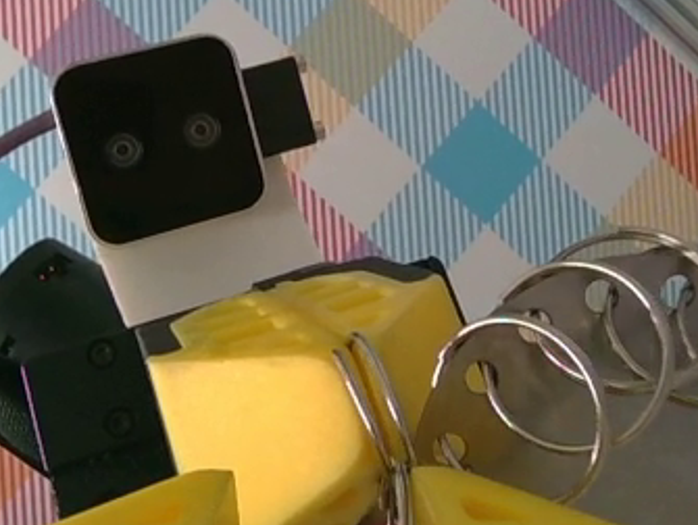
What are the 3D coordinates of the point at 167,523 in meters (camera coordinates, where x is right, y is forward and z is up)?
(-0.017, 0.078, -0.025)

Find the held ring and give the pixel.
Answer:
(376, 376)

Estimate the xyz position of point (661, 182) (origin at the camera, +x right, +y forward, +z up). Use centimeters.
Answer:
(31.8, 84.6, 8.3)

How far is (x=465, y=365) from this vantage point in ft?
0.386

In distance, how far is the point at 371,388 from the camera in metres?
0.105

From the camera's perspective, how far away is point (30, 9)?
0.744 m

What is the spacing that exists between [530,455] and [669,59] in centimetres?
81.9

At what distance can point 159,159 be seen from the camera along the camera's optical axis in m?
0.179

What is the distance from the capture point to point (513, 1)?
81.3cm

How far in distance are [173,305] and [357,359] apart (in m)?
0.090

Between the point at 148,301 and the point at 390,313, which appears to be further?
the point at 148,301

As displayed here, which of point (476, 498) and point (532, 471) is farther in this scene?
point (532, 471)

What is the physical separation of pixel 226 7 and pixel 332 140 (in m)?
0.165

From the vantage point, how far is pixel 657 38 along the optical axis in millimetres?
837

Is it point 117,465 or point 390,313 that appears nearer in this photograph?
point 390,313

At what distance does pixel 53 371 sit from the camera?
171mm

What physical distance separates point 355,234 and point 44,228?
0.968ft

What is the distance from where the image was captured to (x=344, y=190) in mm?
796
